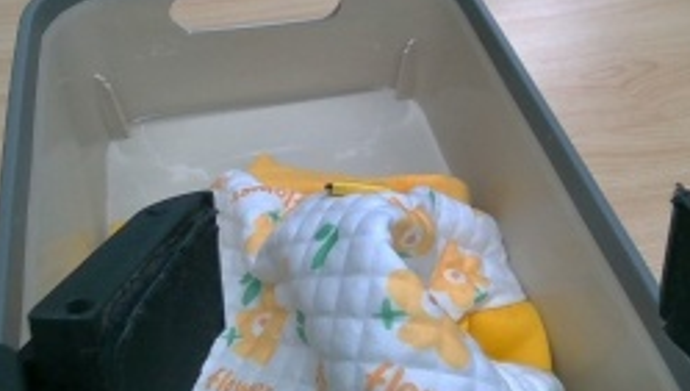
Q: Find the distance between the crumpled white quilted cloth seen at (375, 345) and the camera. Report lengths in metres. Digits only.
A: 0.155
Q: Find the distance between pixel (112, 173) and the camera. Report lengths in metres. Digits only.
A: 0.306
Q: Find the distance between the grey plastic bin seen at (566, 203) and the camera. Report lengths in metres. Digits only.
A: 0.219
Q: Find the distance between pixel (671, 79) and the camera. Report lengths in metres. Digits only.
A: 0.381
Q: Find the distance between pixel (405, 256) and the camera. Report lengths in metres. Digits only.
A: 0.197
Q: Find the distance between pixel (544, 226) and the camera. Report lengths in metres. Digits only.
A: 0.235
